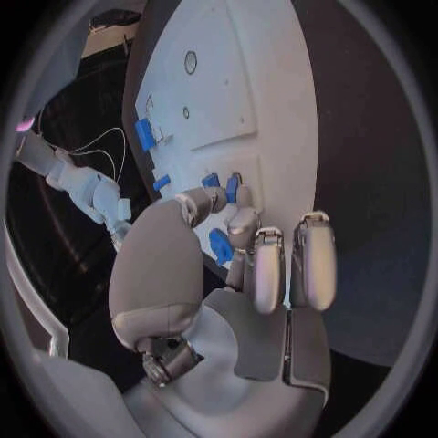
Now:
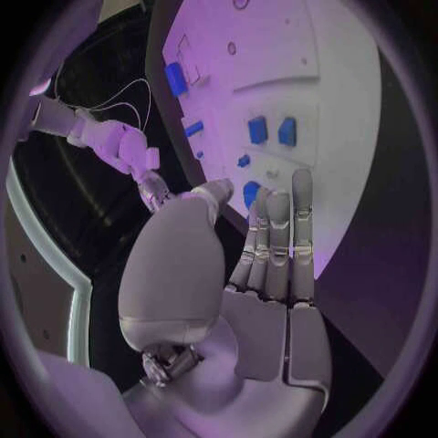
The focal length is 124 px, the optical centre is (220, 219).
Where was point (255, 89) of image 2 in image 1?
[207, 149]
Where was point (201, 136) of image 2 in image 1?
[169, 188]
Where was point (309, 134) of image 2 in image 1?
[253, 185]
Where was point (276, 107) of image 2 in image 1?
[223, 165]
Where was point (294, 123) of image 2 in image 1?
[239, 177]
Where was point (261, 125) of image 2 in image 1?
[215, 181]
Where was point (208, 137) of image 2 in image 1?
[175, 190]
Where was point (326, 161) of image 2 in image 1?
[272, 205]
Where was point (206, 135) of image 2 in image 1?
[173, 188]
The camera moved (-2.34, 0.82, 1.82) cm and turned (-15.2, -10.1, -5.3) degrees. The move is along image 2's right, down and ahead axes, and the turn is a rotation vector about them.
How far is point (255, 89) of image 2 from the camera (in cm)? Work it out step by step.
Match in image 1: (207, 149)
Lens distortion: too large to triangulate
Depth ≈ 11.0 cm
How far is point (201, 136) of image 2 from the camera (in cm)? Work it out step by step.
Match in image 1: (169, 188)
Lens distortion: too large to triangulate
Depth ≈ 27.2 cm
